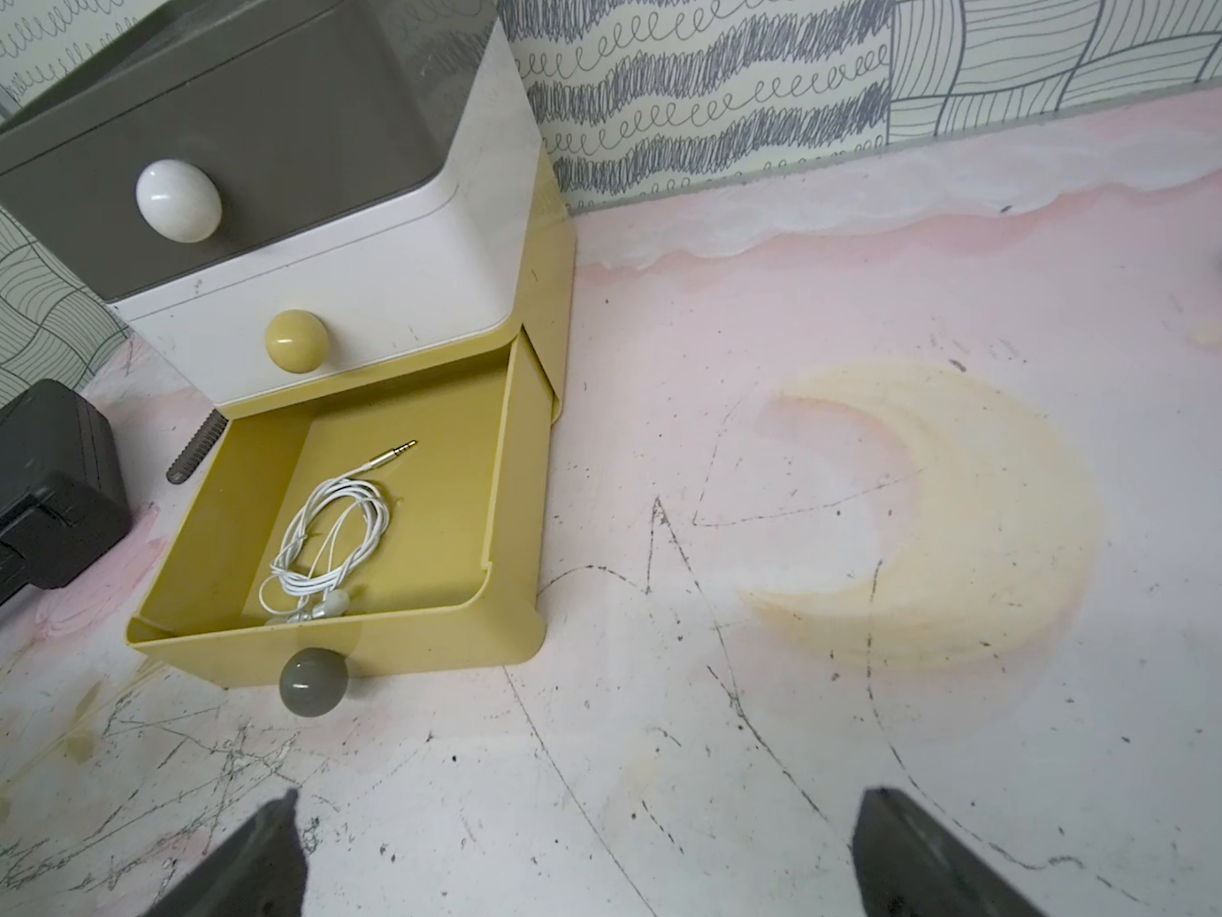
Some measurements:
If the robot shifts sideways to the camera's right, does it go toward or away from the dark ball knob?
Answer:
away from
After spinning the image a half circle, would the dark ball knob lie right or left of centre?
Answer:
right
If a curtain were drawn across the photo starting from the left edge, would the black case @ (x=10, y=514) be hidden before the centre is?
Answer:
yes
